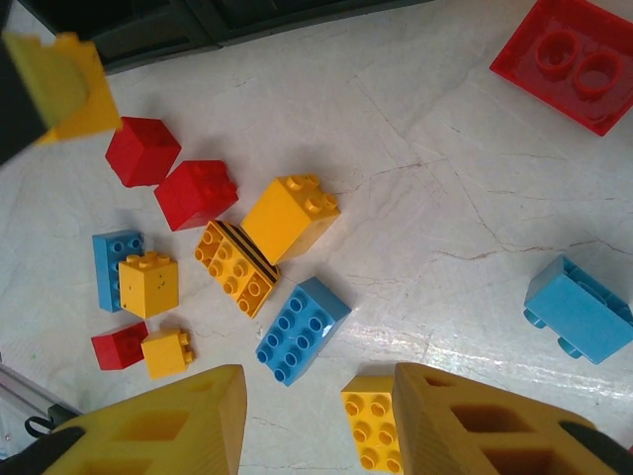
(1) If this photo were flipped vertically, which side would the small yellow brick at <148, 277> be on, right or left?
[A] left
[B] right
Solution: [A]
(2) Trading the positions of the blue lego at <313, 314> and the small light blue brick at <111, 246>, which of them, the small light blue brick at <111, 246> or the blue lego at <313, 314>, moves to the left?
[A] the blue lego
[B] the small light blue brick
Solution: [A]
(3) If you stood in front of the camera looking at it, would the small yellow brick at <148, 277> be on your left?
[A] no
[B] yes
Solution: [A]
(4) When the gripper slides sideways to push the small light blue brick at <111, 246>, which side of the gripper leads, right or left, from the camera's view?
[A] right
[B] left
Solution: [B]
